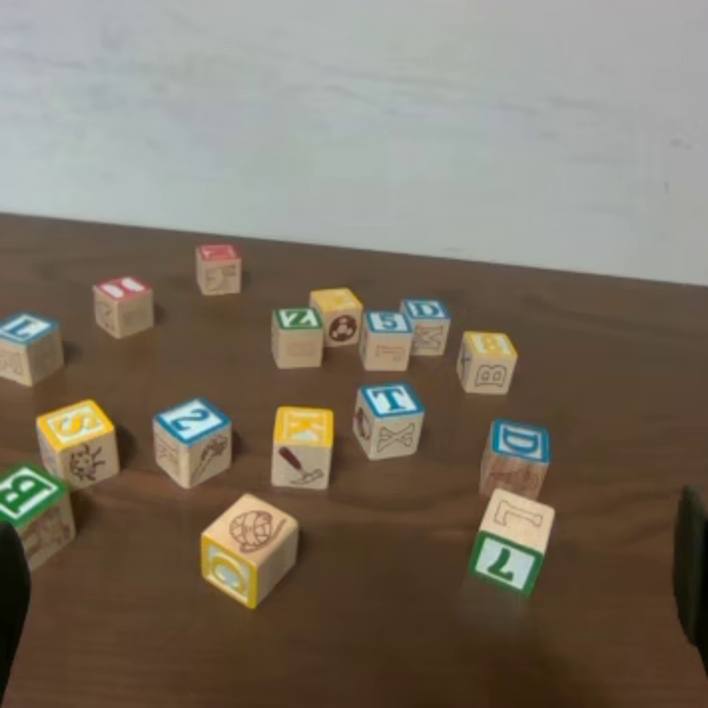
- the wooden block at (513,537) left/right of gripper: right
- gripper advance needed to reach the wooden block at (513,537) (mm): 155
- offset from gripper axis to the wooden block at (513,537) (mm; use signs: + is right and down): [74, 125]
